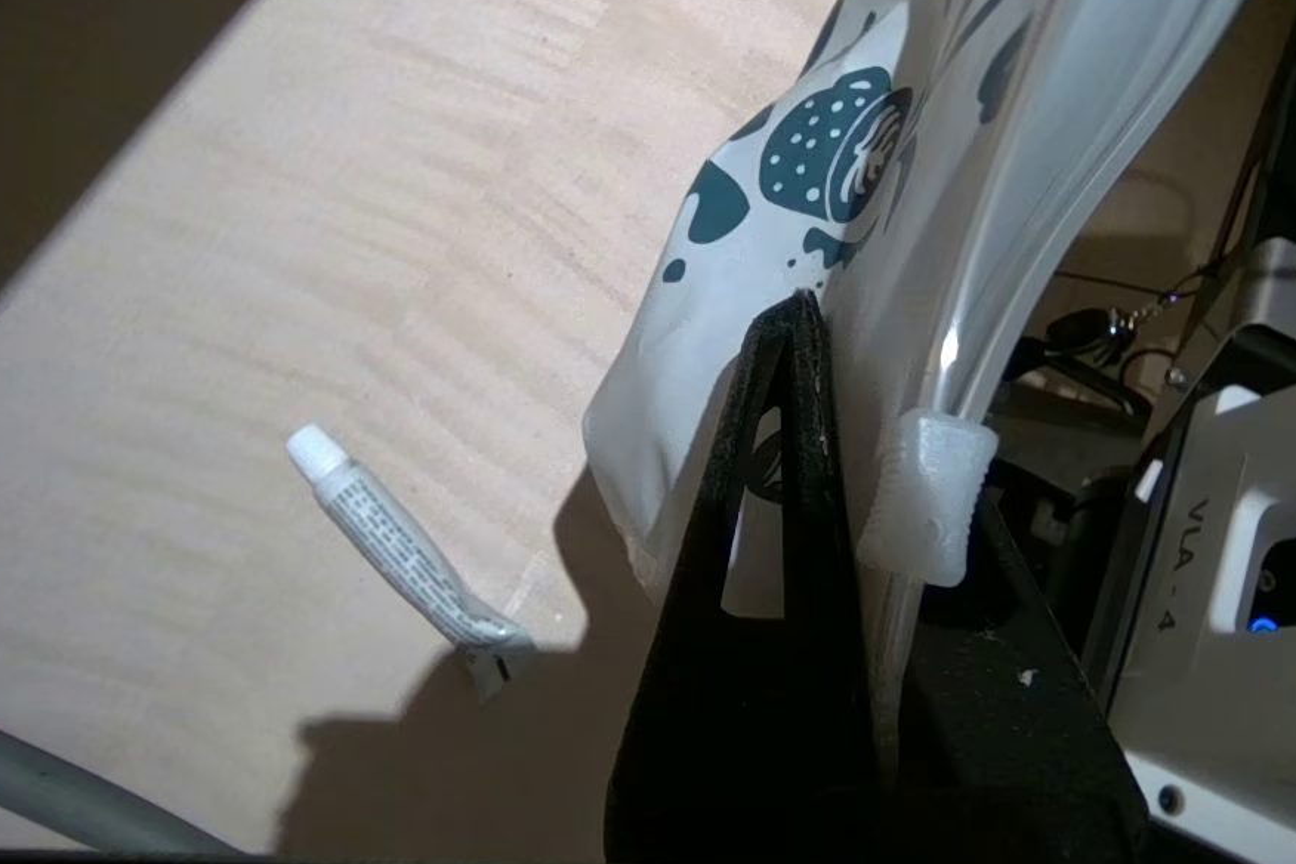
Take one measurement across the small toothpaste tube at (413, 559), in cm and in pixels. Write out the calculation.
Real size ~ 7.0 cm
Endpoints: (299, 429), (504, 663)
Size in pixels = sqrt((504 - 299)**2 + (663 - 429)**2) = 311 px
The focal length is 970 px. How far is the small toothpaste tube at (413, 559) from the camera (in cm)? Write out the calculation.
Distance from the camera = focal length * real size / size in pixels = 970 * 7.0 / 311 = 21.8 cm
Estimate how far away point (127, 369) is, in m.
0.219
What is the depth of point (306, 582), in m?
0.215
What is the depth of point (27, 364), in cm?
21.5
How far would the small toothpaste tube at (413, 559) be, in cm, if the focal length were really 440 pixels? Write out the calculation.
Distance from the camera = focal length * real size / size in pixels = 440 * 7.0 / 311 = 9.9 cm
